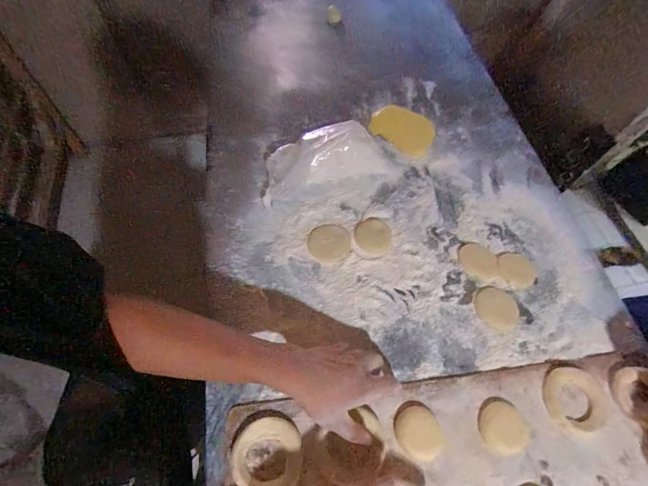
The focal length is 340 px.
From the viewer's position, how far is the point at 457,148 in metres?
0.669

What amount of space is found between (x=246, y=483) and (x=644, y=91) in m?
1.819

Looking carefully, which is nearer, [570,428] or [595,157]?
[570,428]

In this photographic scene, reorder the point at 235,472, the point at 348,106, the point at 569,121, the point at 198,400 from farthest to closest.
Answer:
the point at 569,121 > the point at 348,106 > the point at 198,400 > the point at 235,472

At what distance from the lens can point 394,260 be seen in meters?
0.545

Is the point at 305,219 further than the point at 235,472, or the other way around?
the point at 305,219

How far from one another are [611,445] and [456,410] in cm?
19.2

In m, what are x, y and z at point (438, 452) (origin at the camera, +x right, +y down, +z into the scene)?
(0.139, 0.256, 0.416)

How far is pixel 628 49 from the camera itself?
1243 mm

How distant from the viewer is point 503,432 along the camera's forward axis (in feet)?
1.413

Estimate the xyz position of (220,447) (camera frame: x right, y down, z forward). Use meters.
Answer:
(-0.124, 0.245, 0.408)

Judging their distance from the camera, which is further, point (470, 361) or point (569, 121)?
point (569, 121)

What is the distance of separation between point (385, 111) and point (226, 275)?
445 millimetres

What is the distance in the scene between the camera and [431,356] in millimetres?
479

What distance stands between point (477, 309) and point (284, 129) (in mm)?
469

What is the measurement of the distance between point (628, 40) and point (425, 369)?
4.993 feet

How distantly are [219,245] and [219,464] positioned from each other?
11.44 inches

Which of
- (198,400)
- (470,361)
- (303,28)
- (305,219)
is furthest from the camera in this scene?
(303,28)

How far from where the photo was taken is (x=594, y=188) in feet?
5.703

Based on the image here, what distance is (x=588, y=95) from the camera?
1.372 meters

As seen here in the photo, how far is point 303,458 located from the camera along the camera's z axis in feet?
1.313

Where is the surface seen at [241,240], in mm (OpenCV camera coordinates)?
(-132, -4, 543)

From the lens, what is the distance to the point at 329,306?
0.505m
